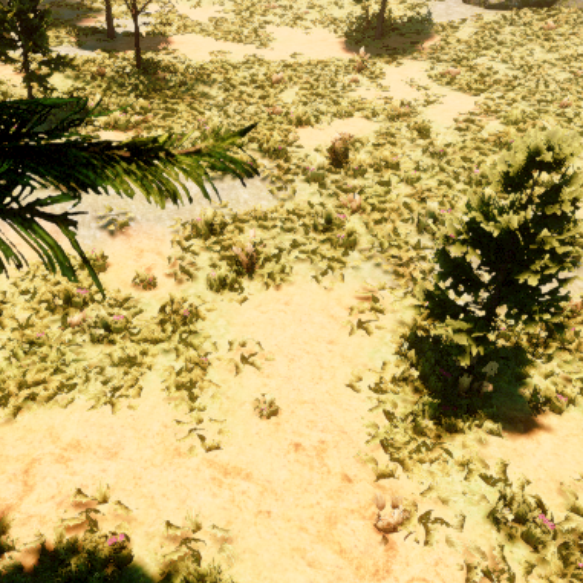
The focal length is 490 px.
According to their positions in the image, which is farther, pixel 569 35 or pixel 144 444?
pixel 569 35

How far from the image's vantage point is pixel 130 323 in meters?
8.14

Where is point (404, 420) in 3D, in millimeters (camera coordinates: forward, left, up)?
(6785, -1525, -1754)

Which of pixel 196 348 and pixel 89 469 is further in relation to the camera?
pixel 196 348

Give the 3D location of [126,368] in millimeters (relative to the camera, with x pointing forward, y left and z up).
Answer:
(7332, 2532, -1165)

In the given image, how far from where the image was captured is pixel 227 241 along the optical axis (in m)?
9.80

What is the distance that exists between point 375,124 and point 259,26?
10.6 m

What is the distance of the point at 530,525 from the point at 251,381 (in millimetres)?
3896

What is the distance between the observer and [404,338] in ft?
26.5

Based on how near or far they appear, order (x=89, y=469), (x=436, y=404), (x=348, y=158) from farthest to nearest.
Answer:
(x=348, y=158)
(x=436, y=404)
(x=89, y=469)

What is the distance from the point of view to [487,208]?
5.93 m

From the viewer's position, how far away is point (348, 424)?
676cm

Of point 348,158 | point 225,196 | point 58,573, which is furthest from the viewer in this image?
point 348,158

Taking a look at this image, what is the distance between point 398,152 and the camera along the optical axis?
11850 mm

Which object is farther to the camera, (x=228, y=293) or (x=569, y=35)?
(x=569, y=35)

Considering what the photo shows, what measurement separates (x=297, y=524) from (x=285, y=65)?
14690 mm

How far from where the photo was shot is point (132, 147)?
6.13 ft

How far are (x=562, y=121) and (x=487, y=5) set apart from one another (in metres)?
10.1

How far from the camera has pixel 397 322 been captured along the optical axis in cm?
844

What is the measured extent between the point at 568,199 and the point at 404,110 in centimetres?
837

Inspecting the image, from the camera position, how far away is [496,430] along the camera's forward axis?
6641 millimetres

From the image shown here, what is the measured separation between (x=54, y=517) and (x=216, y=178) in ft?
25.1

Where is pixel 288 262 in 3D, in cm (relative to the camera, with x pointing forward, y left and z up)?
(955, 9, 57)
